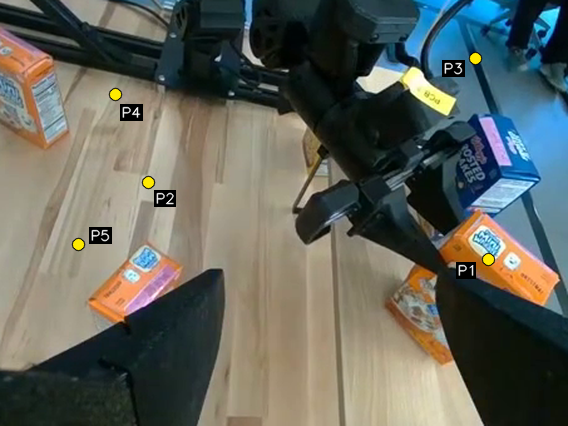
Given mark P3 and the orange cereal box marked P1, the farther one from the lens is mark P3.
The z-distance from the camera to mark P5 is 47.8 centimeters.
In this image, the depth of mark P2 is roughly 54.6 centimeters.
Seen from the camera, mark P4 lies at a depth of 60.9 centimeters.
